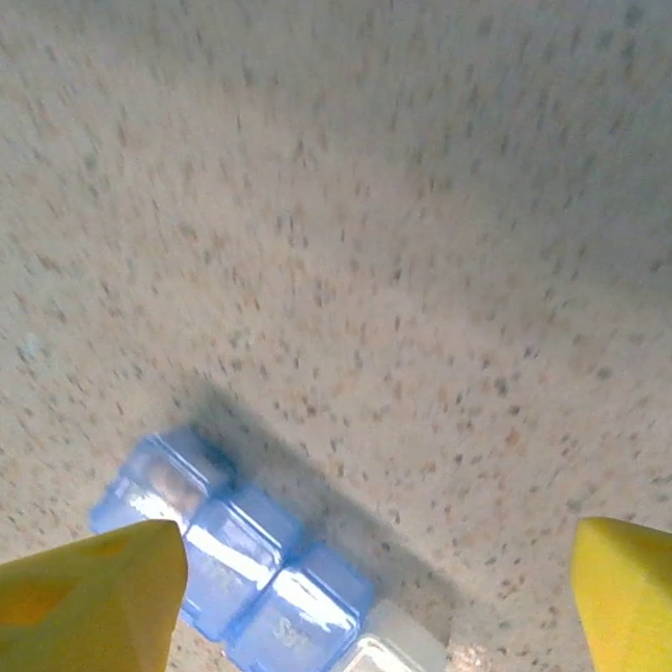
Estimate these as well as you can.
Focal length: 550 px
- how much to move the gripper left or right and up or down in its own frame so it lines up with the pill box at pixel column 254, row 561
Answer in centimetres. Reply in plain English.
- Go 3.5 cm left and 5.7 cm down.
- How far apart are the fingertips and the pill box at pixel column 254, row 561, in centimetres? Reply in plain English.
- Looks like 8.2 cm.
